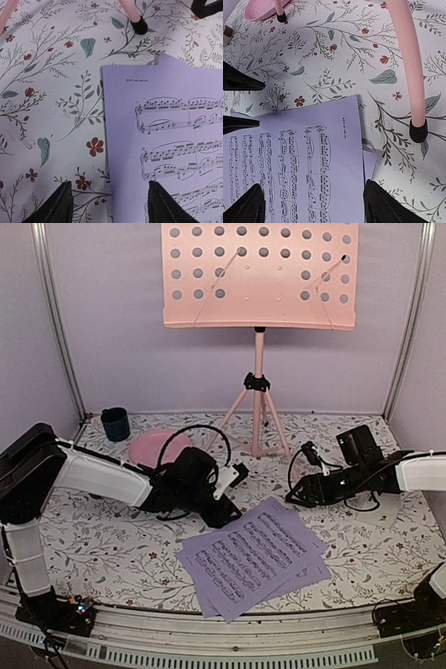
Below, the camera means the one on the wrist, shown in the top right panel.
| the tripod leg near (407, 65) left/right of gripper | Right. |
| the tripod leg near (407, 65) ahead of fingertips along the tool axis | 31 mm. |
